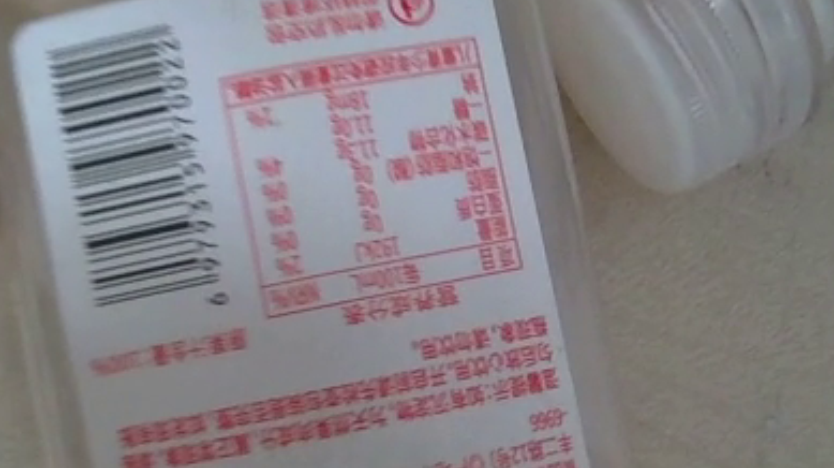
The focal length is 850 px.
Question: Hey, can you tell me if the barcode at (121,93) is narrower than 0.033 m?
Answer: yep

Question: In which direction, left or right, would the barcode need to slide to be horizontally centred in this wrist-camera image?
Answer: right

